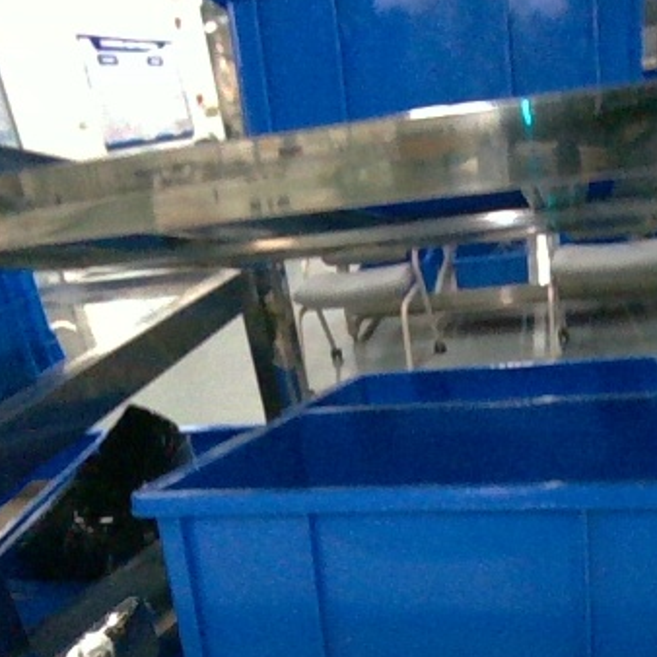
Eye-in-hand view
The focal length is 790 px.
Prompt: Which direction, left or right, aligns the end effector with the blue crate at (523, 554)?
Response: Confirmed: right.

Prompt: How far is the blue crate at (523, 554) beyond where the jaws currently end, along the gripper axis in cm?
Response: Around 33.8 cm to go.

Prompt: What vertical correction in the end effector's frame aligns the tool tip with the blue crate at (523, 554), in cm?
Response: Move the gripper 26.4 cm down.

